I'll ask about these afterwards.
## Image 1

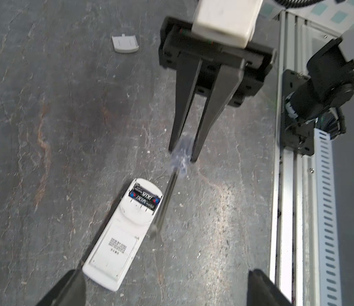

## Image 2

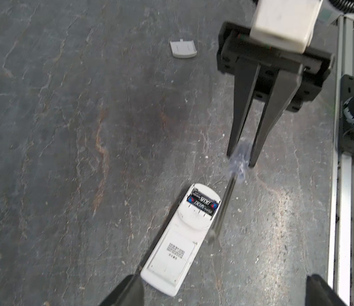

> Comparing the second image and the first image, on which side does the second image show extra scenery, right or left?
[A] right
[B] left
B
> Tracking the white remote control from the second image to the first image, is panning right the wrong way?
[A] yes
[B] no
A
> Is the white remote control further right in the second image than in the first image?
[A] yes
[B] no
A
